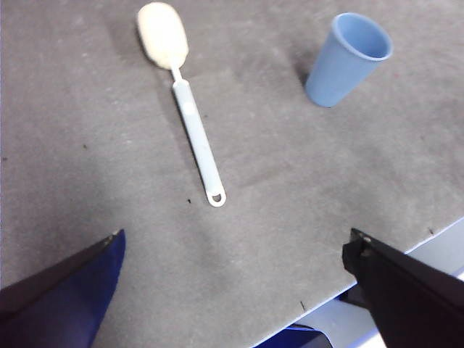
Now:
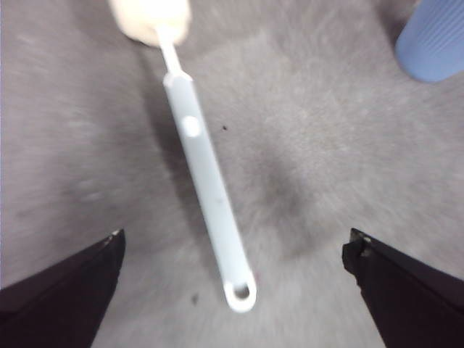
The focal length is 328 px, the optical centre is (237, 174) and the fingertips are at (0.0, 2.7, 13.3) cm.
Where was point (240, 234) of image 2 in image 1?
[217, 168]
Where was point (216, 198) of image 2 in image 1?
[203, 146]
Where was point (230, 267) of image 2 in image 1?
[211, 184]
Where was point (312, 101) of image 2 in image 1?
[257, 108]
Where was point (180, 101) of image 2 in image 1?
[182, 95]
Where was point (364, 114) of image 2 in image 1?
[286, 119]
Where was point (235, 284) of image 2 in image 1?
[213, 194]
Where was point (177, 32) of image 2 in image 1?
[180, 60]
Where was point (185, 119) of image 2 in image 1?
[185, 104]
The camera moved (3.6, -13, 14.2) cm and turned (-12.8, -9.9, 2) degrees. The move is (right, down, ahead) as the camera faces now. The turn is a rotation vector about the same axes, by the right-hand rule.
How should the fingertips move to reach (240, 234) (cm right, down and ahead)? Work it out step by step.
Same point in image 1: (217, 168)
Lens distortion: small
With the camera's turn undone = (217, 168) rotated by (12.8, 9.9, -2) degrees = (273, 92)
Parallax in y = 92 − 234 = -142 px
Pixels from centre = 92 − 174 = -82 px
Depth = (focal length × move down − pixels from centre × move ahead) ÷ parallax = (328 × (-13) − (-82) × 14.2) ÷ (-142) = (-4264 − (-1164.4)) ÷ (-142) = -3099.6 ÷ (-142) = 21.8 cm
Right of the camera = (x − centre x) × depth ÷ focal length = (240 − 237) × 21.8 ÷ 328 = 0.2 cm
Down from the camera = (y − centre y) × depth ÷ focal length = (234 − 174) × 21.8 ÷ 328 = 4.0 cm
From the fingertips = (right, down, depth) − fingertips = (0.2, 4.0, 21.8) − (0.0, 2.7, 13.3) = (0.2, 1.3, 8.5) cm
Between the fingers? no
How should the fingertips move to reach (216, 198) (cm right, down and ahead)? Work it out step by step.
Same point in image 1: (203, 146)
Lens distortion: small
With the camera's turn undone = (203, 146) rotated by (12.8, 9.9, -2) degrees = (257, 70)
Parallax in y = 70 − 198 = -128 px
Pixels from centre = 70 − 174 = -104 px
Depth = (focal length × move down − pixels from centre × move ahead) ÷ parallax = (328 × (-13) − (-104) × 14.2) ÷ (-128) = (-4264 − (-1476.8)) ÷ (-128) = -2787.2 ÷ (-128) = 21.8 cm
Right of the camera = (x − centre x) × depth ÷ focal length = (216 − 237) × 21.8 ÷ 328 = -1.4 cm
Down from the camera = (y − centre y) × depth ÷ focal length = (198 − 174) × 21.8 ÷ 328 = 1.6 cm
From the fingertips = (right, down, depth) − fingertips = (-1.4, 1.6, 21.8) − (0.0, 2.7, 13.3) = (-1.4, -1.1, 8.5) cm
Between the fingers? no
